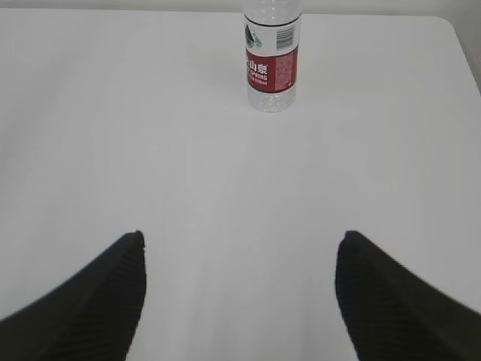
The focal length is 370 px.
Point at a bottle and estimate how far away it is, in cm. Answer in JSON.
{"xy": [273, 20], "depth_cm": 37.8}
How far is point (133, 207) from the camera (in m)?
0.393
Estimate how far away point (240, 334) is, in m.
0.310
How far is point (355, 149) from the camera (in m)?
0.429
